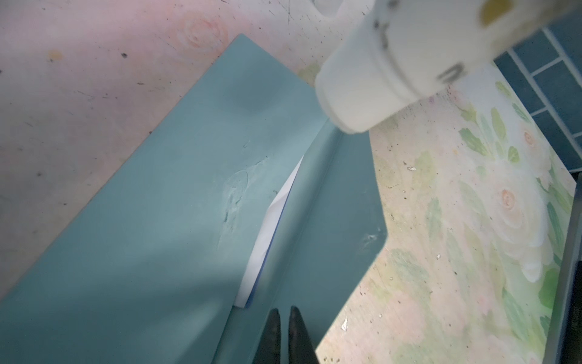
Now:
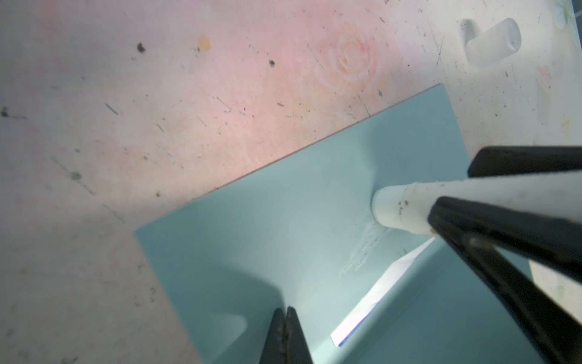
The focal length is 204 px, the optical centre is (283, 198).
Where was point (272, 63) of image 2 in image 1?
[124, 55]
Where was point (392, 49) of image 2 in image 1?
[240, 20]
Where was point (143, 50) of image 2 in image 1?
[0, 72]
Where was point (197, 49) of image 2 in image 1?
[50, 60]
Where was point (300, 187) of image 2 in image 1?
[176, 140]
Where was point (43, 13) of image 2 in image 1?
out of view
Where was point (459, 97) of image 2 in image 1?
[319, 41]
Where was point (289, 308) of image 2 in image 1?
moved
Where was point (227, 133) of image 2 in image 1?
[94, 115]
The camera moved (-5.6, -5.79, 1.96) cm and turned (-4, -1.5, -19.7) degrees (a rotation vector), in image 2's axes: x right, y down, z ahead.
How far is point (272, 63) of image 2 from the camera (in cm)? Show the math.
In image 1: (124, 55)
Lens distortion: small, but non-square pixels can throw off triangulation
Depth by eye ≈ 10.6 cm
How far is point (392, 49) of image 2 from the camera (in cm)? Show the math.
In image 1: (240, 20)
Lens distortion: small, but non-square pixels can throw off triangulation
Depth by eye ≈ 14.1 cm
